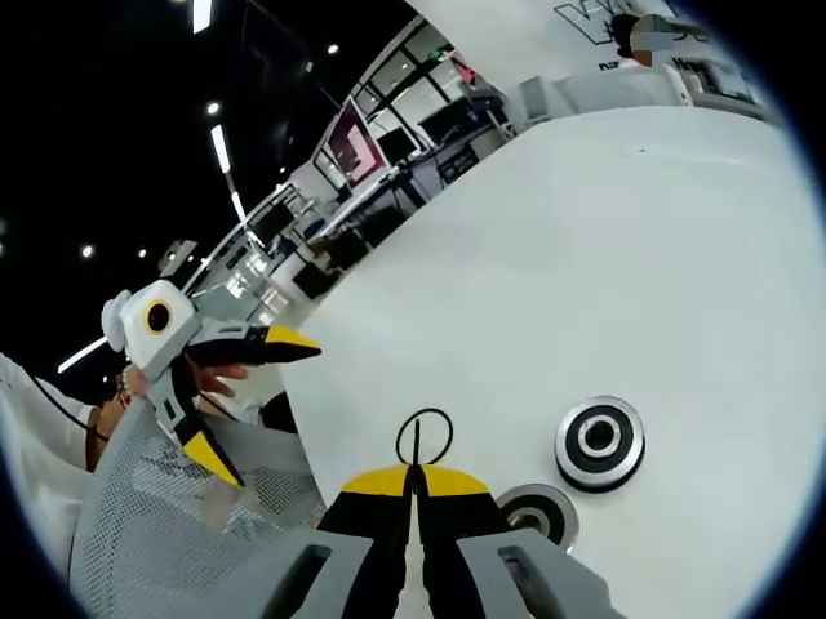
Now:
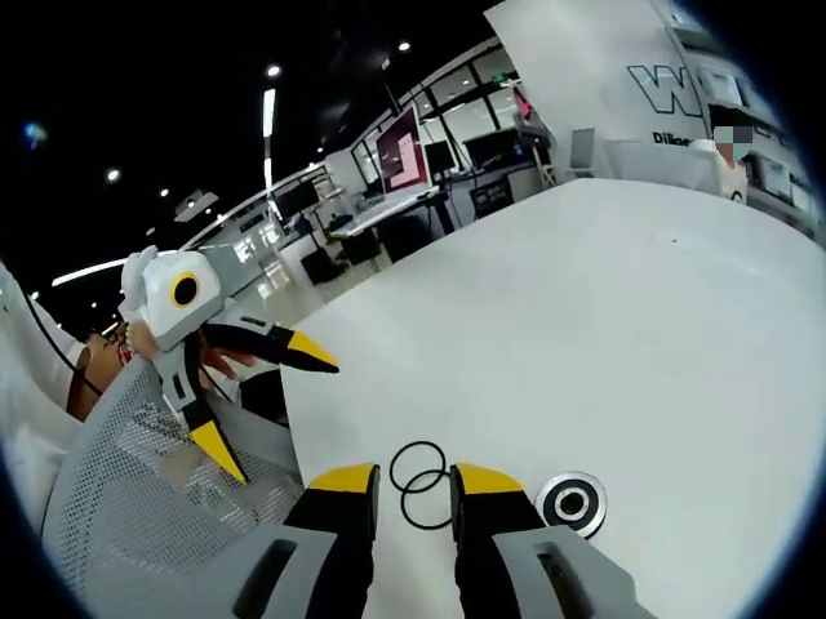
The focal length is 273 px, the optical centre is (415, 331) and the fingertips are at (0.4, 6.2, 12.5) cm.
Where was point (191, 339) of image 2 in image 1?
[178, 365]
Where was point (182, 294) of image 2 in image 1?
[156, 321]
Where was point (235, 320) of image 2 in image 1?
[214, 334]
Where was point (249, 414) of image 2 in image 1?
[259, 429]
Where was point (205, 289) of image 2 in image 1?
[178, 311]
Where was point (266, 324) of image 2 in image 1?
[242, 328]
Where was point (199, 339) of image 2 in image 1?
[188, 365]
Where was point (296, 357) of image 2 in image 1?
[277, 351]
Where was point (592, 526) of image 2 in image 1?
[630, 460]
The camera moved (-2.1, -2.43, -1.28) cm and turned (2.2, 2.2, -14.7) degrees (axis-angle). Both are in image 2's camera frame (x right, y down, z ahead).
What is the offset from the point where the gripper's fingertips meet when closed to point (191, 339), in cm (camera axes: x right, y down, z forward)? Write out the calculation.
In image 1: (178, 365)
Lens distortion: too large to triangulate
Depth by eye: about 18.1 cm
Right of the camera: about -19.8 cm
Down from the camera: about 0.7 cm
From the fingertips = (right, down, depth) - fingertips = (-19.8, 0.7, 18.1) - (0.4, 6.2, 12.5) = (-20.2, -5.5, 5.6) cm
Between the fingers? no
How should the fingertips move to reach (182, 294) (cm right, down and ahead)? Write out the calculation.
In image 1: (156, 321)
Lens distortion: too large to triangulate
Depth by eye: about 15.5 cm
Right of the camera: about -18.3 cm
Down from the camera: about -2.9 cm
From the fingertips = (right, down, depth) - fingertips = (-18.3, -2.9, 15.5) - (0.4, 6.2, 12.5) = (-18.7, -9.1, 3.0) cm
Between the fingers? no
